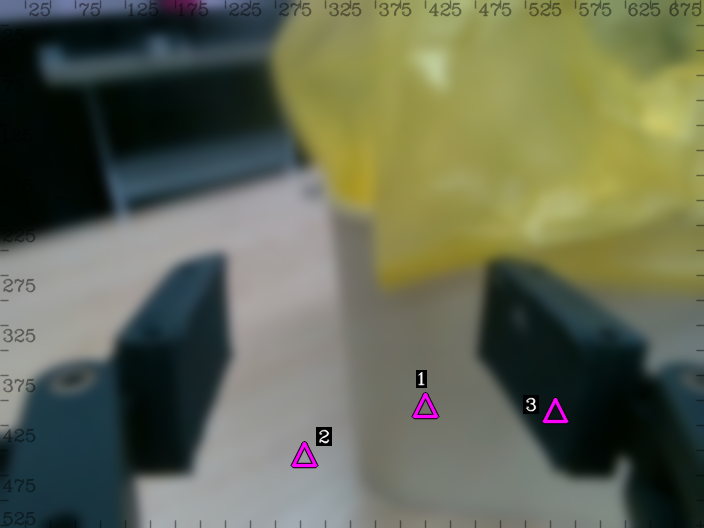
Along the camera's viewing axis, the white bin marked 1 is 19 cm out.
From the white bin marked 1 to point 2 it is 9 cm.
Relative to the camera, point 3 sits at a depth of 8 cm.
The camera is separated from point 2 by 24 cm.
